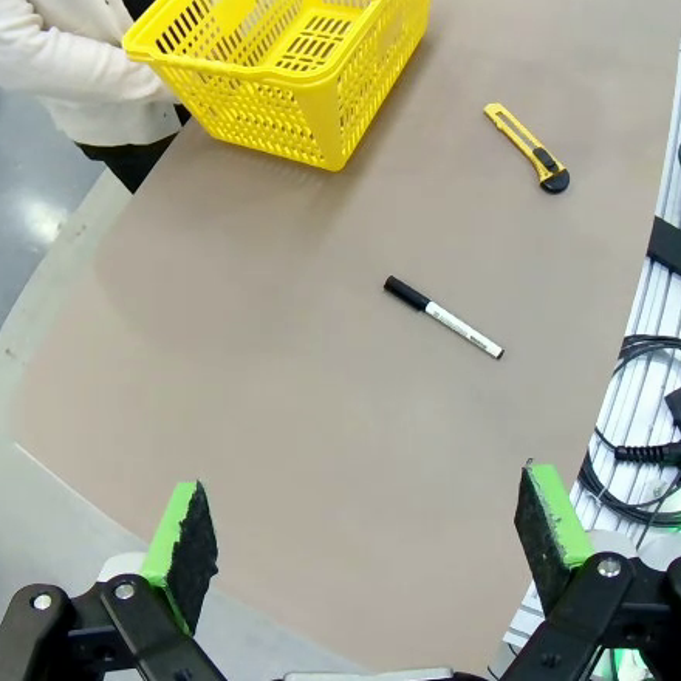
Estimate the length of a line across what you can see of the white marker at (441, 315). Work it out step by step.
Actual size ≈ 13.7 cm
Opposite edges: (386, 280), (502, 355)
Apparent size = √((502 − 386)² + (355 − 280)²) = 138 px
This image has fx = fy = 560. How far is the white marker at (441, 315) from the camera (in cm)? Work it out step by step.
Depth = focal length × actual size / apparent size = 560 × 13.7 / 138 = 55.6 cm
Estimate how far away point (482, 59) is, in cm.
67.8
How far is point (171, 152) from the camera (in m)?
0.69
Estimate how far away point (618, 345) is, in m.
0.51
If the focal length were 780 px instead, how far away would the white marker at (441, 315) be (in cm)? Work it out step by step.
Depth = focal length × actual size / apparent size = 780 × 13.7 / 138 = 77.4 cm
